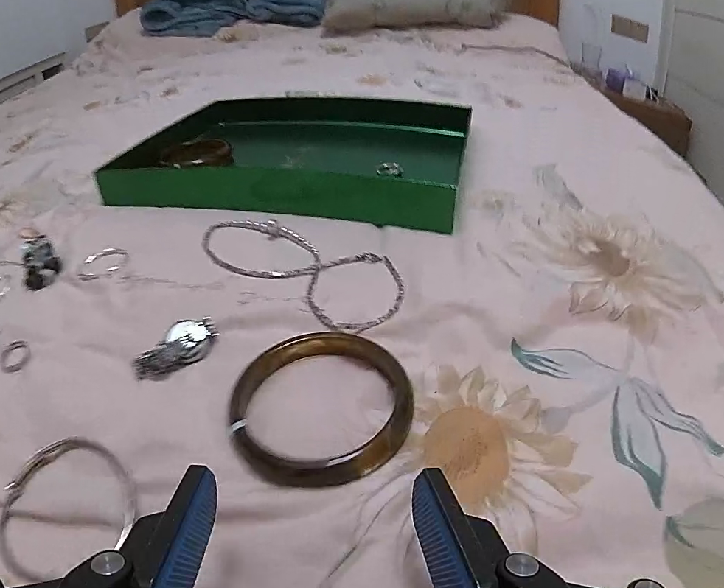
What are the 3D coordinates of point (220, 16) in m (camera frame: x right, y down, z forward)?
(-0.452, -0.989, 1.320)

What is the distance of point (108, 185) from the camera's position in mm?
343

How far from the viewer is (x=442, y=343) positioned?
0.697 ft

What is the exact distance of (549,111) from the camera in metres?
0.593

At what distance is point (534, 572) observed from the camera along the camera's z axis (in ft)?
0.224

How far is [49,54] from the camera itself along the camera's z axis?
1.696m

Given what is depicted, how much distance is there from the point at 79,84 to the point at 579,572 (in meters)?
1.537

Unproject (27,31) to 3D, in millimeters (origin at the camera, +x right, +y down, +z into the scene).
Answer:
(-1558, -1391, 1507)

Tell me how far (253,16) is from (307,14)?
0.182 meters

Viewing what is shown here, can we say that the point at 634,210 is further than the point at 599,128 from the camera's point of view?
No

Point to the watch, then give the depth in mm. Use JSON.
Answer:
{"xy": [178, 345], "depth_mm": 215}

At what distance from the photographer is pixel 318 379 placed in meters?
0.196

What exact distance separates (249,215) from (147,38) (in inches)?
59.92

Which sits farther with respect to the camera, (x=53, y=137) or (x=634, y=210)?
(x=53, y=137)

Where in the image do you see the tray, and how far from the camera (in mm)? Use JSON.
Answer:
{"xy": [282, 198], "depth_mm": 312}

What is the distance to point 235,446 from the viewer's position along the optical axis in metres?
0.169

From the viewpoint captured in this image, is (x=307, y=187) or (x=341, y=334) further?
(x=307, y=187)

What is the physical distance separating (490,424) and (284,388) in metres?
0.089

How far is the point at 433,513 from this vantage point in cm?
9.4

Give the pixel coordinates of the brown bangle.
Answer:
[322,408]
